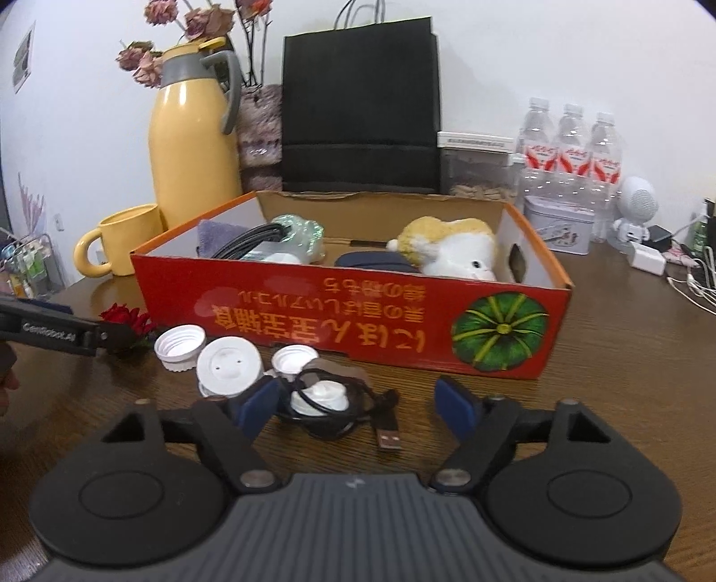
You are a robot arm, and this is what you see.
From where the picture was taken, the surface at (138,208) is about 0.417 meters away.
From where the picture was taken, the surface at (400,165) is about 0.461 meters away.
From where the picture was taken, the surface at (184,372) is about 0.214 meters away.
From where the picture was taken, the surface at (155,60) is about 0.377 meters away.
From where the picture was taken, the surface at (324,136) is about 0.482 meters away.
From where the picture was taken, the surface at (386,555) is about 0.037 meters away.
